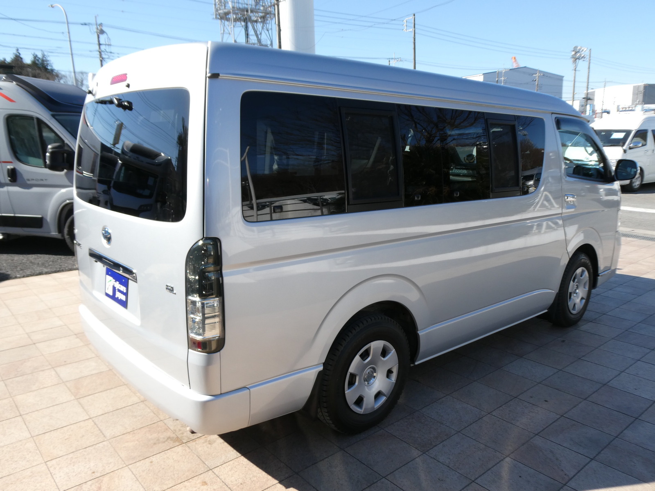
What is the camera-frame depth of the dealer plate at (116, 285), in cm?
257.5
